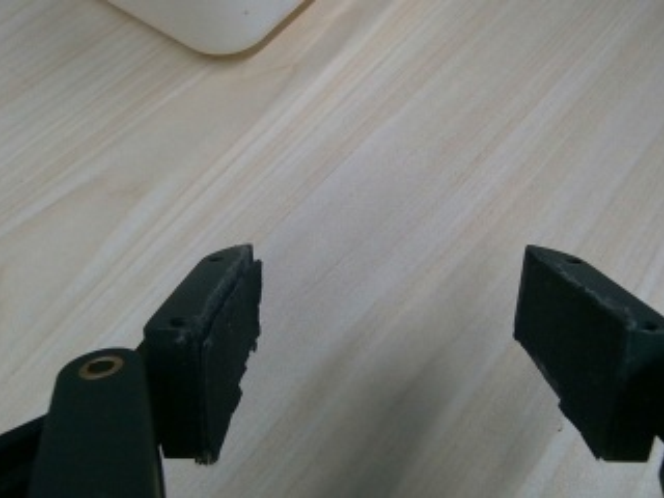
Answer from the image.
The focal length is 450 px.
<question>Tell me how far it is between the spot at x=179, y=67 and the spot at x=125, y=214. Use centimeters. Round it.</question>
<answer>I'd say 7 centimeters.</answer>
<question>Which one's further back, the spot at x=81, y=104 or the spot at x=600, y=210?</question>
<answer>I think the spot at x=81, y=104.</answer>
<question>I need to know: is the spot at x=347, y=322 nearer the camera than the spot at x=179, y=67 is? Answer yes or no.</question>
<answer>Yes.</answer>
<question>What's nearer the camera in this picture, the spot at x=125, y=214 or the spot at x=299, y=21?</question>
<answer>the spot at x=125, y=214</answer>
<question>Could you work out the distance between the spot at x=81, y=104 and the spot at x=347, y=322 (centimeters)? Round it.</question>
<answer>Approximately 15 centimeters.</answer>
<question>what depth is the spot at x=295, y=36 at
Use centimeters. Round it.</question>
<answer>That's 20 centimeters.</answer>
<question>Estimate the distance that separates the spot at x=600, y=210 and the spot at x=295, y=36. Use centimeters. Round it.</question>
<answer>Roughly 14 centimeters.</answer>
